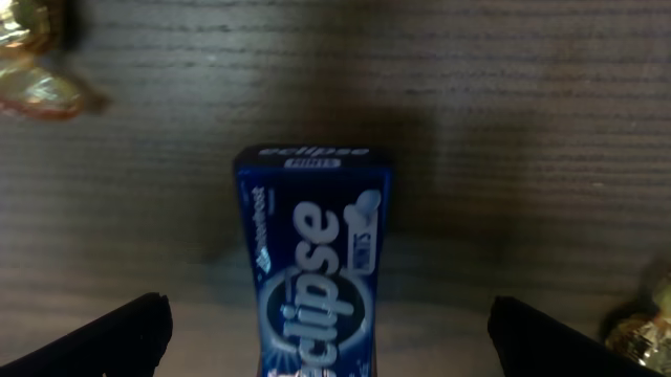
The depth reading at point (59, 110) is 9.1 centimetres.
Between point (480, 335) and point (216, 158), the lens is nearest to point (216, 158).
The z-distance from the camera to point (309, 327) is 9.0 centimetres.
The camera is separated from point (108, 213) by 10.3 centimetres.
